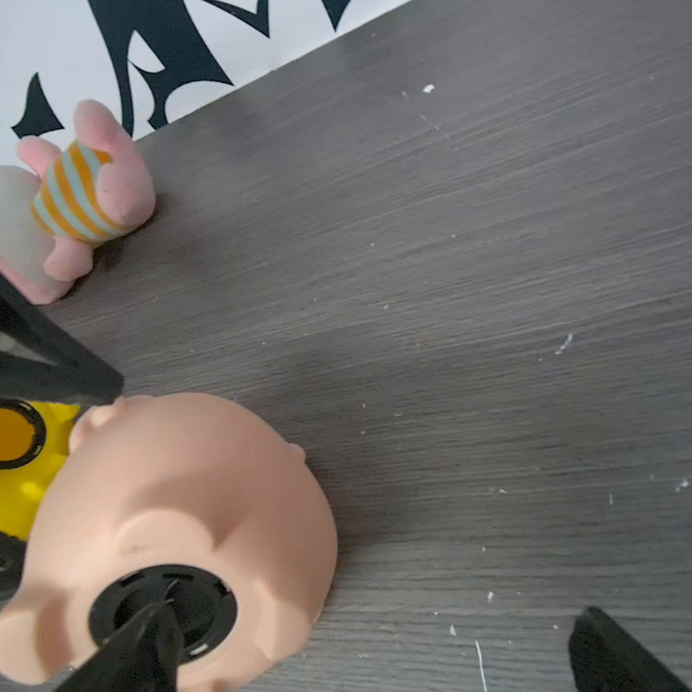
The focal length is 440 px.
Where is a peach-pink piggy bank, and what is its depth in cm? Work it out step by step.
Location: (184, 508)
Edges: (41, 506), (313, 623)
Size in the image = √((313 − 41)² + (623 − 506)²) = 296 px
Real size ≈ 10.1 cm
Depth = focal length × real size / size in the image = 440 × 10.1 / 296 = 15.0 cm
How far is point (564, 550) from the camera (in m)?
0.181
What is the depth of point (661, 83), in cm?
23.9
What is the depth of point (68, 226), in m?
0.373
